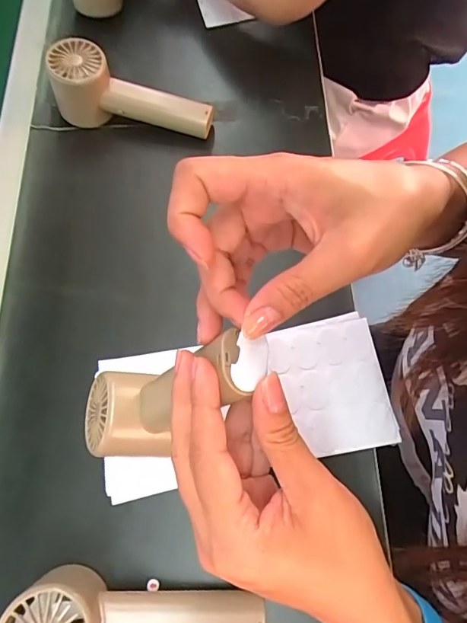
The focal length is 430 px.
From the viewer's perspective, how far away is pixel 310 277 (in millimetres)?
186

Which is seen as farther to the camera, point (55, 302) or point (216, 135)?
point (216, 135)

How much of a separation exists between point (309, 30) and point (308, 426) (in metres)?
0.39

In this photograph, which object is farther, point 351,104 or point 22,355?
point 351,104

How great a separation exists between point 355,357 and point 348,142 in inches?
17.03

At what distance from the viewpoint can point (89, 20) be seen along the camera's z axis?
484 millimetres

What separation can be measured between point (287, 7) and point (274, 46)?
3.7cm

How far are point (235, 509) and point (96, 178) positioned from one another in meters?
0.35

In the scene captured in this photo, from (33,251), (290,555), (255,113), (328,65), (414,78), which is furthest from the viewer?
(414,78)

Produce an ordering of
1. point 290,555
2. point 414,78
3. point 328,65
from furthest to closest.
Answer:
point 414,78
point 328,65
point 290,555

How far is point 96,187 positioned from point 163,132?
0.09m

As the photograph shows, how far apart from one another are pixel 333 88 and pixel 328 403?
0.47 metres

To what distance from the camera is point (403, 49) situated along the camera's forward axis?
1.866 feet

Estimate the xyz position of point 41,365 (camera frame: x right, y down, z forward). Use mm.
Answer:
(-161, 46, 363)

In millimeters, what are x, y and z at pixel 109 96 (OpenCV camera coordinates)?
(-120, -209, 423)

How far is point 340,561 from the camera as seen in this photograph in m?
0.18

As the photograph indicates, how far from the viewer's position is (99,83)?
41.1 cm

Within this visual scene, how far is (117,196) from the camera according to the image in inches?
16.60

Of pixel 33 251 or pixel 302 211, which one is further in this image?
pixel 33 251

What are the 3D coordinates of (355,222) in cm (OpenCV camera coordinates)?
(5.2, -3.8, 18.4)

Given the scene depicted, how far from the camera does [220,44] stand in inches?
19.66

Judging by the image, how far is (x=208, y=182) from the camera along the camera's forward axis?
18.0cm

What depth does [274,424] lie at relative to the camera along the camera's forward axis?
0.637ft
